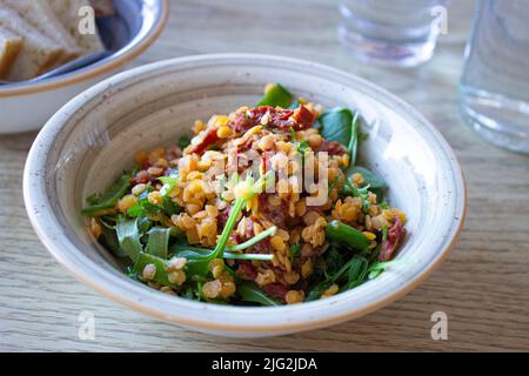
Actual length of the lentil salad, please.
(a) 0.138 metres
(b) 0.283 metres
a
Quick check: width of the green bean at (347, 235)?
0.008 metres
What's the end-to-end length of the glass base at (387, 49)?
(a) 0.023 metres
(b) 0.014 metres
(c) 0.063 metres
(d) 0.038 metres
c
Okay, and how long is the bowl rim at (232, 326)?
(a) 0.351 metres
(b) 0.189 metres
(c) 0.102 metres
b
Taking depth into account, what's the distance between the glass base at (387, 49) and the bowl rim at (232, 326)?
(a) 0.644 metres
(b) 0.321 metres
b
